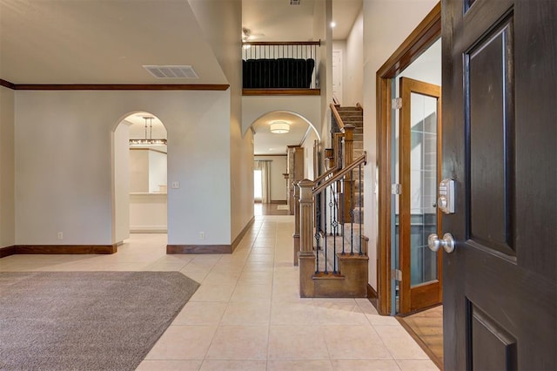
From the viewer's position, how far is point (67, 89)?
4.41m

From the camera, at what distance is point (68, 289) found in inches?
118

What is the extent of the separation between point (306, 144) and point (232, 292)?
6.57 m

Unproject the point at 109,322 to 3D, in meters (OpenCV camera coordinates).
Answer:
(-1.34, 1.09, 2.28)

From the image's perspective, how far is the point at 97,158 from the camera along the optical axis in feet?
14.7

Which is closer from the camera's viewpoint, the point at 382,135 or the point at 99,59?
the point at 382,135

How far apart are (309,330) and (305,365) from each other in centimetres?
40

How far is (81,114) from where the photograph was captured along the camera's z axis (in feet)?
14.7

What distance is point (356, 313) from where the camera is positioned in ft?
7.93

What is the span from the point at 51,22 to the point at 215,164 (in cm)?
244

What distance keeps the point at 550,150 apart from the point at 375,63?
2239 mm

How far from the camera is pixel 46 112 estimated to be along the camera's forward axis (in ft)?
14.7

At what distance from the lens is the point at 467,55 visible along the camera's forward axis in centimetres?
85

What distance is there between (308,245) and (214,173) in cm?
226

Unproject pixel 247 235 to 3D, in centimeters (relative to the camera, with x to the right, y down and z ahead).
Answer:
(-65, 105, 604)

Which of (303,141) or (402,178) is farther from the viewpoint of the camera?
(303,141)

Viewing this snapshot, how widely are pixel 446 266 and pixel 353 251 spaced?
78.4 inches

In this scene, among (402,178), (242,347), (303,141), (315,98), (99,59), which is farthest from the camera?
(303,141)

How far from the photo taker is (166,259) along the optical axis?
4211 mm

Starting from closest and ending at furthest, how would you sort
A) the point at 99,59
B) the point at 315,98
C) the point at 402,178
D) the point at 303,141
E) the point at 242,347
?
the point at 242,347, the point at 402,178, the point at 99,59, the point at 315,98, the point at 303,141

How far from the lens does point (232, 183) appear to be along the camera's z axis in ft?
15.7

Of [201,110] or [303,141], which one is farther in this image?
[303,141]

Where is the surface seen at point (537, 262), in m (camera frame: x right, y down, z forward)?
(0.52, 0.16, 0.58)
